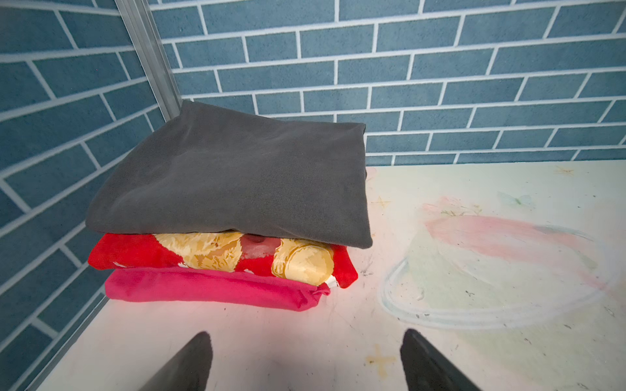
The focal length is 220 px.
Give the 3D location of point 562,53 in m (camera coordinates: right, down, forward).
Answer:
(0.401, -0.232, 0.343)

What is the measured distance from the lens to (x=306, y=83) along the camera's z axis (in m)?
0.382

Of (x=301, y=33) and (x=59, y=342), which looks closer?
(x=59, y=342)

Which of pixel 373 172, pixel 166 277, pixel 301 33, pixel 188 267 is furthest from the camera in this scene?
pixel 373 172

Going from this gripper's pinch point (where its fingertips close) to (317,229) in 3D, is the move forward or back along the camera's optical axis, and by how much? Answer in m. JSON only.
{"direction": "forward", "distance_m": 0.074}

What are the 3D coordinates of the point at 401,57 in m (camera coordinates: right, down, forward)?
(0.156, -0.235, 0.354)

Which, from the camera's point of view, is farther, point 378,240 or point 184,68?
point 184,68

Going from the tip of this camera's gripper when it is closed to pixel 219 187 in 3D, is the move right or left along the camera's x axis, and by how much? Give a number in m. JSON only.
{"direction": "left", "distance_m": 0.071}

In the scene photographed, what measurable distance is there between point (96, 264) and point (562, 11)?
0.659m

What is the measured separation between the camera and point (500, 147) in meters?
0.433

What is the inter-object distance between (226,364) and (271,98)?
0.380 meters

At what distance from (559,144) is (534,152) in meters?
0.040

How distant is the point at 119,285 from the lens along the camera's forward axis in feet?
0.764

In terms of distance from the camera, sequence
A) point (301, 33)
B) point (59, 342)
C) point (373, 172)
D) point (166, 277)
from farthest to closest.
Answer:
point (373, 172) → point (301, 33) → point (59, 342) → point (166, 277)

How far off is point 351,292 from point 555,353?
171mm

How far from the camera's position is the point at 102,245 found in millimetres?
216

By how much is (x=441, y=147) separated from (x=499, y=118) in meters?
0.100

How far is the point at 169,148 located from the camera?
24.2 centimetres

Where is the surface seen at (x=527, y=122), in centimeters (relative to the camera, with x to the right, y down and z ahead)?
(41.0, -15.5, 40.3)

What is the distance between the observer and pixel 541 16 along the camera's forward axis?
0.319 m

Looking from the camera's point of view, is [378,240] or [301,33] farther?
[301,33]

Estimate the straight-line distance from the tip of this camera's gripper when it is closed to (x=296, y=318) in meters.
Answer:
0.128

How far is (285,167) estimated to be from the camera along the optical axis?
21.1 cm

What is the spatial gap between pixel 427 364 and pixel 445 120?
453mm

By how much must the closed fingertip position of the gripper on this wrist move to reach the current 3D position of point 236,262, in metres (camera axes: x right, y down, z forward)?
(-0.059, -0.010, 0.097)

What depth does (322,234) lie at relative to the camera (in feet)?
0.550

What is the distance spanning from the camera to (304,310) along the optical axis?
217mm
